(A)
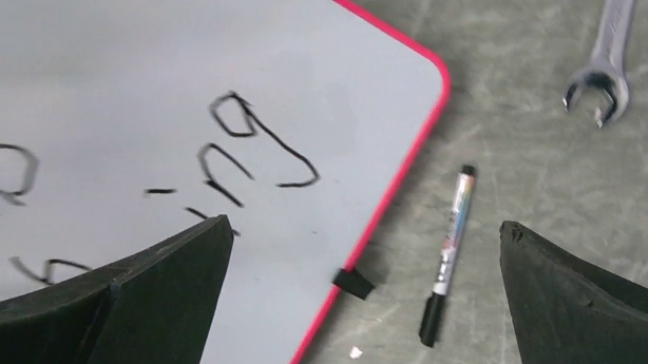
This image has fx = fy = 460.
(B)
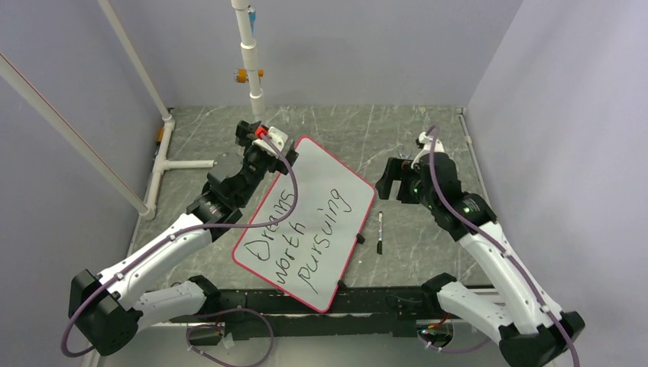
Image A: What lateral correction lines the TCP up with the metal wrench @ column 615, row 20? 0.175 metres to the right
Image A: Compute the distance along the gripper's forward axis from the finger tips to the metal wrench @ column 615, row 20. About 0.212 metres
